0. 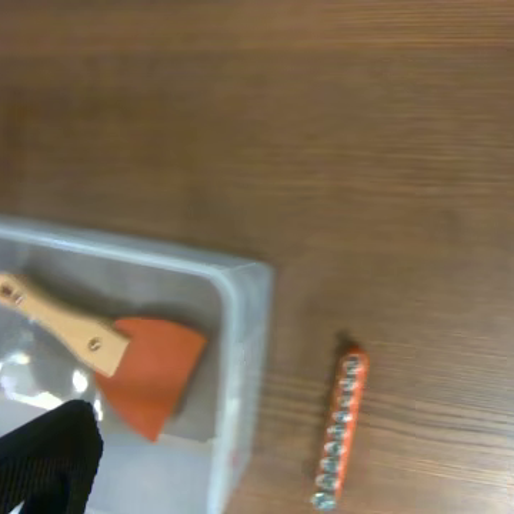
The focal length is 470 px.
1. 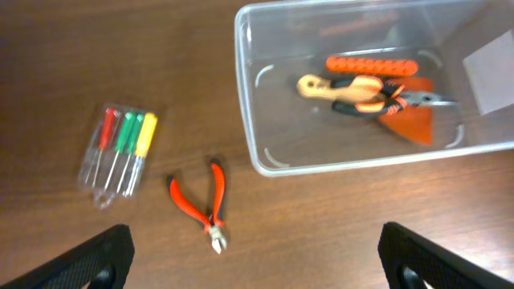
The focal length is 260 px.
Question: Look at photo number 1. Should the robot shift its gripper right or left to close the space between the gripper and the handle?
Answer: left

